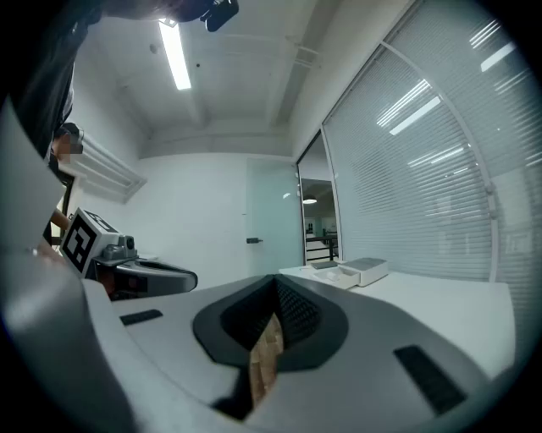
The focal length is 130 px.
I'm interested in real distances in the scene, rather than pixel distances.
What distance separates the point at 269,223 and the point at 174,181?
66.49 inches

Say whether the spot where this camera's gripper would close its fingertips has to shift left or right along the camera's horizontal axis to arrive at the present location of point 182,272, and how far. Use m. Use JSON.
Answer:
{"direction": "left", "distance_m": 0.114}

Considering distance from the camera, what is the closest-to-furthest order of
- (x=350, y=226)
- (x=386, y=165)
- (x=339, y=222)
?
(x=386, y=165), (x=350, y=226), (x=339, y=222)

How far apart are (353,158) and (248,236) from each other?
1550 mm

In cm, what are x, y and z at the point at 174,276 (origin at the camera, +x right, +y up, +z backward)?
(-12.1, -7.7, -12.5)

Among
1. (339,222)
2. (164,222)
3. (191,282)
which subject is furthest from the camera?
(164,222)

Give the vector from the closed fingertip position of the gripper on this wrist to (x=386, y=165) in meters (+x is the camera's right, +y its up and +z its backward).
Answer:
(0.725, 0.360, -0.518)

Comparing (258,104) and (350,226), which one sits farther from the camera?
(258,104)

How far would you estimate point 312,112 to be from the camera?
1.42 metres

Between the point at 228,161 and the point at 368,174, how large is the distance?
191.7 cm

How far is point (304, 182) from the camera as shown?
96.60 inches

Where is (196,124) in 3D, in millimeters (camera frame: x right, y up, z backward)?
(-1459, 1702, -1938)

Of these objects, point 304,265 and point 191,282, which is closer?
point 191,282

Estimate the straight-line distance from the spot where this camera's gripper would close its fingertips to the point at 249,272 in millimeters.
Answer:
1819

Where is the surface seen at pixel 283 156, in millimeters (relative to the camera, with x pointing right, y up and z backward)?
(182, 1051, -2208)

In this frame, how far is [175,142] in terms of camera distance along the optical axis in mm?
1876

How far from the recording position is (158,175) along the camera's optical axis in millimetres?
1674

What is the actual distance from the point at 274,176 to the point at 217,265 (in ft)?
5.33

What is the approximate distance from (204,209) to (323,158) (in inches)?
97.02

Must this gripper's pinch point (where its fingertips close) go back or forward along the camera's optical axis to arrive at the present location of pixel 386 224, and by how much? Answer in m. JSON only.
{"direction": "forward", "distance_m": 0.546}

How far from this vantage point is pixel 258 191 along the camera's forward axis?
1.92 m

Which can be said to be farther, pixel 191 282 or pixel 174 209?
pixel 174 209

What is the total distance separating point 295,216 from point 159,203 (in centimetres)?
218.6

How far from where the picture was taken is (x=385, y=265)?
0.56 m

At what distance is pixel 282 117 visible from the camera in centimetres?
227.8

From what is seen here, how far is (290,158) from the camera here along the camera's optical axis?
2.15 m

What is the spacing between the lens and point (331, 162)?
47.53 inches
